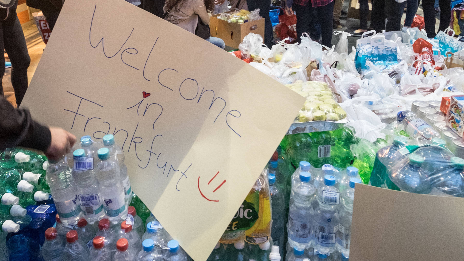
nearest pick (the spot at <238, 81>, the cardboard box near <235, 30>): spot at <238, 81>
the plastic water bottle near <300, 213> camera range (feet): 6.6
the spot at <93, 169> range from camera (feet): 6.3
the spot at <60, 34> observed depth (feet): 6.3
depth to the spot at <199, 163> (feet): 5.8
